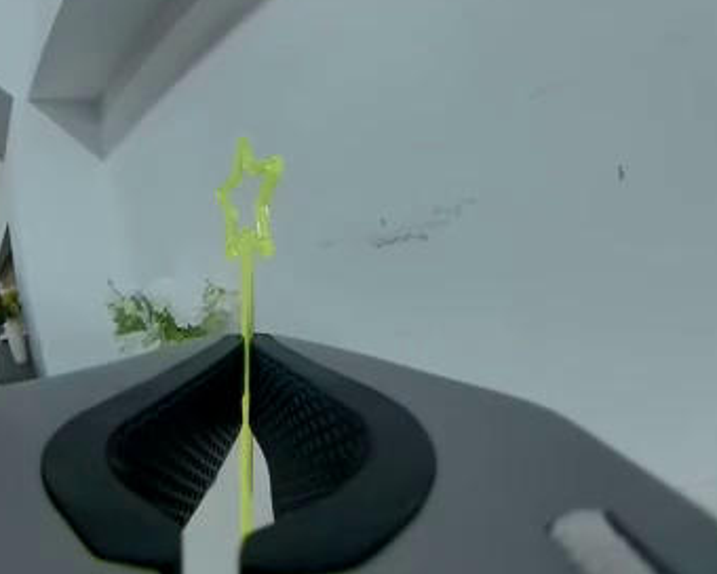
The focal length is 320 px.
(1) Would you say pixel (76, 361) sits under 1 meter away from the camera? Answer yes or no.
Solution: Yes
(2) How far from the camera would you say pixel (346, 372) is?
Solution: 8.8 centimeters
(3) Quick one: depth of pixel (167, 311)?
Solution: 32.6 centimeters
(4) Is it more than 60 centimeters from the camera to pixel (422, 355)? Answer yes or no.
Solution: No
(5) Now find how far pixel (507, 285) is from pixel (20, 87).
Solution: 86.6 centimeters
